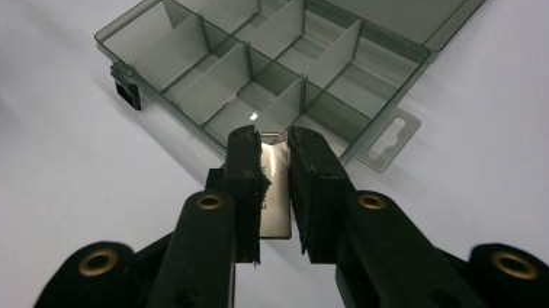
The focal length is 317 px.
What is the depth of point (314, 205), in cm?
7.4
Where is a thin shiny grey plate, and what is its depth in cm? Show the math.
Position in the image: (275, 192)
Opposite edges: (275, 144), (275, 239)
Size in the image = 239 - 144 = 95 px
True size ~ 2.7 cm
Distance from the camera = focal length * true size / size in the image = 317 * 2.7 / 95 = 9.0 cm
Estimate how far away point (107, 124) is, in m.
0.243
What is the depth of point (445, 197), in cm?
18.6
